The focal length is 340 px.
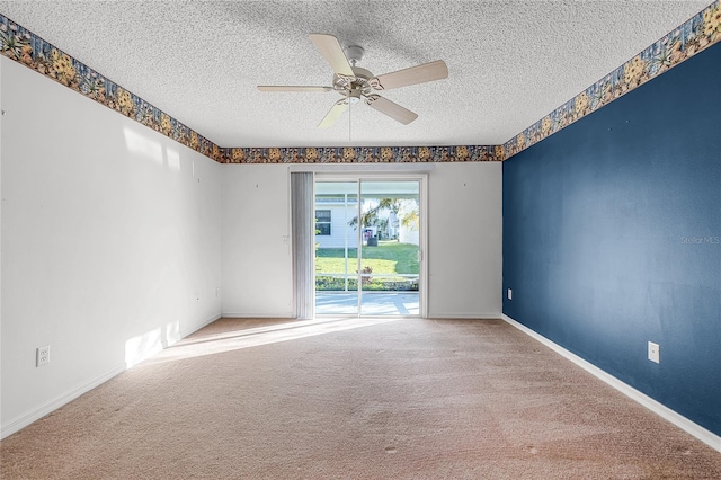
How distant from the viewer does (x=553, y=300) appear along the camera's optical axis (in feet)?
11.4

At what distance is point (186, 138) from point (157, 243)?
4.38 feet

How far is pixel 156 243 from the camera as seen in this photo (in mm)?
3398

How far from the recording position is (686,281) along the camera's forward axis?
6.64 ft

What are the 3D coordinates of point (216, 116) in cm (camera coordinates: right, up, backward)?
(-151, 130, -355)

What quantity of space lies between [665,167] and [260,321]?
4422 mm

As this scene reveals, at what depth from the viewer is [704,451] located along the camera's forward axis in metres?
1.82

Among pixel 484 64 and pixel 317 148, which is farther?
pixel 317 148

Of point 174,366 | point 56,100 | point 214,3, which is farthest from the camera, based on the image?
point 174,366

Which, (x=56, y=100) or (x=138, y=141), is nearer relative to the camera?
(x=56, y=100)

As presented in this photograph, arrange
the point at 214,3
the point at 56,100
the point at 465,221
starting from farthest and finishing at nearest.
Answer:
the point at 465,221
the point at 56,100
the point at 214,3

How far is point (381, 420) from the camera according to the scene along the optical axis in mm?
2131

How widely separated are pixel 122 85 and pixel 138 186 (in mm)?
856

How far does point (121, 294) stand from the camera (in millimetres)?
2893

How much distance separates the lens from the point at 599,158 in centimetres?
279

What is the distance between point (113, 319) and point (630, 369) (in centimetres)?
403

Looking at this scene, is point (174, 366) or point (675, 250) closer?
point (675, 250)

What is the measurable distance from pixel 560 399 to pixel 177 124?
4.42m

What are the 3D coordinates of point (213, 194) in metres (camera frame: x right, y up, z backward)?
(-2.01, 0.62, -4.62)

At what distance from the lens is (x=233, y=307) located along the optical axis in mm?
4879

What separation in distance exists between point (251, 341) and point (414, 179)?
2.99 meters

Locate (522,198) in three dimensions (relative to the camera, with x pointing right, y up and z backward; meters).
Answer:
(1.99, 0.51, -4.16)

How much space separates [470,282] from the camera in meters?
4.77
